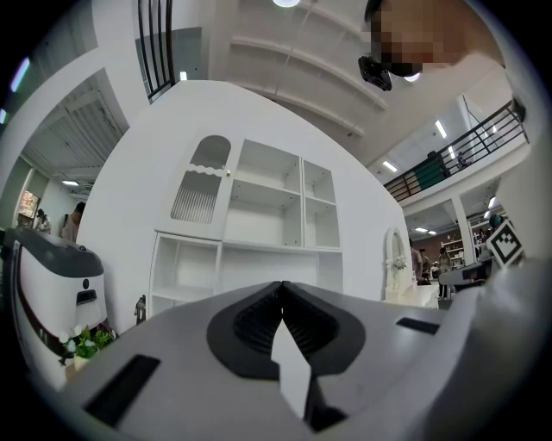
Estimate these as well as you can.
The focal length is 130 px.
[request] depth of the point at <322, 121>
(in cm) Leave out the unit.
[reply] 398
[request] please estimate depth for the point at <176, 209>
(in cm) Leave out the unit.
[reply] 48
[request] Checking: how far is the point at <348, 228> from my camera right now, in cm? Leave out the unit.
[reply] 115
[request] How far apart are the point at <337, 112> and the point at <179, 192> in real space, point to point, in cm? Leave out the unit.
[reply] 549
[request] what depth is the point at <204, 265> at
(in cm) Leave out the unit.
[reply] 72
